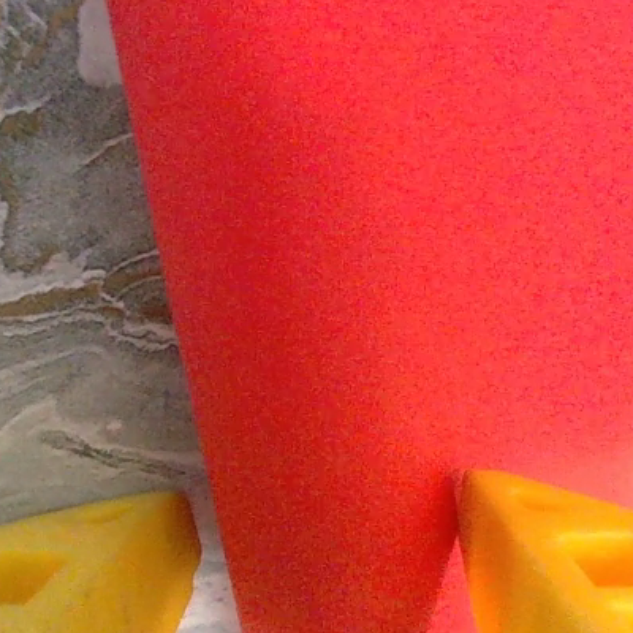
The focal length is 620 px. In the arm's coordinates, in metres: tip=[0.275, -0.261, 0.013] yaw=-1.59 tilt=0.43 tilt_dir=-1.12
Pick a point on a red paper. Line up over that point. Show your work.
Red paper: pixel (420, 208)
Going straight down, the gripper lands at: (309, 506)
Gap right in the image ≈ 0.016 m
Gap up in the image ≈ 0.044 m
Image right, in the arm's axes = (cos(yaw), sin(yaw)) = (cos(-1.59), sin(-1.59)) = (-0.019, -1.000)
Image up, in the arm's axes = (-sin(yaw), cos(yaw)) = (1.000, -0.019)
Move = gap right · image right + gap up · image up = 0.016 · (-0.019, -1.000) + 0.044 · (1.000, -0.019) = (0.044, -0.017) m
Target = tip + move = (0.275, -0.261) + (0.044, -0.017) = (0.319, -0.278) m
Distance to move = √(0.044² + (-0.017)²) = 0.047 m
Already lined up (within 0.02 m)? 0.047 ≥ 0.02, so no
